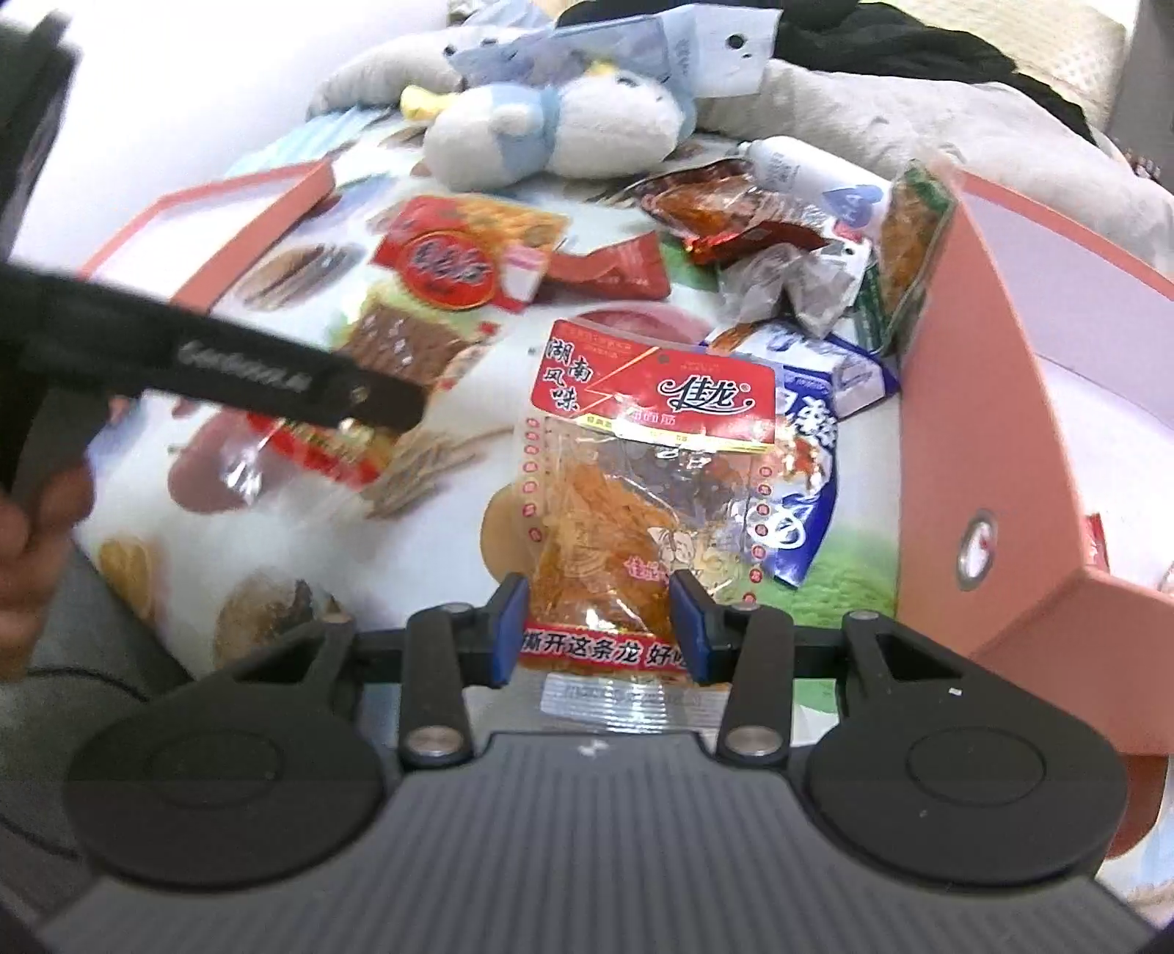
Taking the shredded-snack packet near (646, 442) as the reference point, is the pink box near (1025, 282) to the right or to the left in the picture?
=> right
Answer up or down. In the frame, which way is the pink box near (1025, 282) from the blue-and-white plush toy?
=> down
Given that the pink box near (1025, 282) won't move, must the blue-and-white plush toy go left or right to reach it?
=> right
Thinking about the pink box near (1025, 282), would the shredded-snack packet need to go farther away from the camera or closer to the camera to end up in the same spot?
=> farther
What is the depth of the white bottle relative to the shredded-snack packet, as seen from the camera: closer or farther?
=> farther
Compared with the white bottle, is the pink box near (1025, 282) on the right or the left in the picture?
=> right
